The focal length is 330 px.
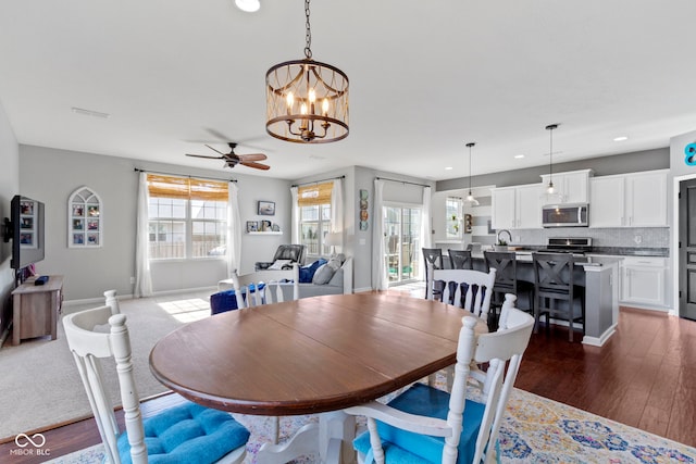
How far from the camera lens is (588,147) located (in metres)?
5.18

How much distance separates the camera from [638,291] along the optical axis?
5.21 meters

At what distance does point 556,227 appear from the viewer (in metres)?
6.30

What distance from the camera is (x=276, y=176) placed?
7.78 meters

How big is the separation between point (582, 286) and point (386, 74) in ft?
10.9

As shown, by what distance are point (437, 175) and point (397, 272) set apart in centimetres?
249

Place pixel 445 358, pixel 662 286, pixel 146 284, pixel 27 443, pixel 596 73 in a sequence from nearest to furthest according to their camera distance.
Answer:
pixel 445 358, pixel 27 443, pixel 596 73, pixel 662 286, pixel 146 284

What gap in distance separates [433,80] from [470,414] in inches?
105

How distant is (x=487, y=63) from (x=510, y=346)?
243 centimetres

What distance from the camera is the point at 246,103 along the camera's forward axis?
3439mm

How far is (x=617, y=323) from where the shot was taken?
4.18 metres

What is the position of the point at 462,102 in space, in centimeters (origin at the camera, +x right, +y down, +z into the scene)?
(120, -135, 342)

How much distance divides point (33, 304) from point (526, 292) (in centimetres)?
580

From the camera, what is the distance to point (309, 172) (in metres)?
7.30

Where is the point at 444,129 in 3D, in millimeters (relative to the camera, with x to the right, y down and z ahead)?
(1268, -1347, 4309)

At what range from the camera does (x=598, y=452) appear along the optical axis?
186cm

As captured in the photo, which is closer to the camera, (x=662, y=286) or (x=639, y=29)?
(x=639, y=29)

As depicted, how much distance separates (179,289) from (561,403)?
253 inches

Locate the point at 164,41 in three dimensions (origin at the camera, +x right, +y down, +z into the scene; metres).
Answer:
(-1.31, -1.36, 2.33)

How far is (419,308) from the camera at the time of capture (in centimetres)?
205

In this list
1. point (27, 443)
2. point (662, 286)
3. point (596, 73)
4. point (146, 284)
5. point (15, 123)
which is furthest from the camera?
point (146, 284)

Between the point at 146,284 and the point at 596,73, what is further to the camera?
the point at 146,284

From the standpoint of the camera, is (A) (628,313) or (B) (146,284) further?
(B) (146,284)
